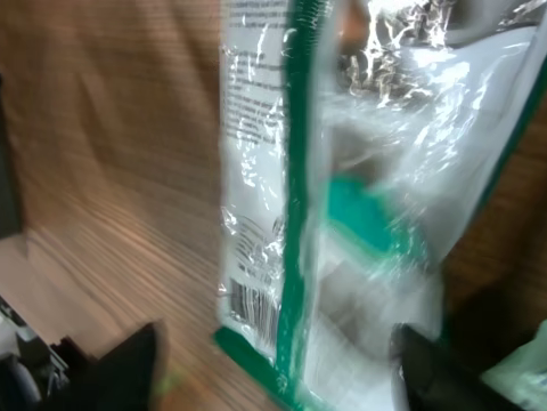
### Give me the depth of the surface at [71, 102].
11.6 inches

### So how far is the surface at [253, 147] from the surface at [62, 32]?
8.1 inches

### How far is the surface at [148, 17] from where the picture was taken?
8.4 inches

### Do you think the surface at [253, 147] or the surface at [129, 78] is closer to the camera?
The surface at [253, 147]

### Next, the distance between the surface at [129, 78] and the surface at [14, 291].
19.0 inches

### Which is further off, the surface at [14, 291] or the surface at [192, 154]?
The surface at [14, 291]

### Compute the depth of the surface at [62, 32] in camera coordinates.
10.8 inches

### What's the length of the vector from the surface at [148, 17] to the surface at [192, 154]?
3.2 inches

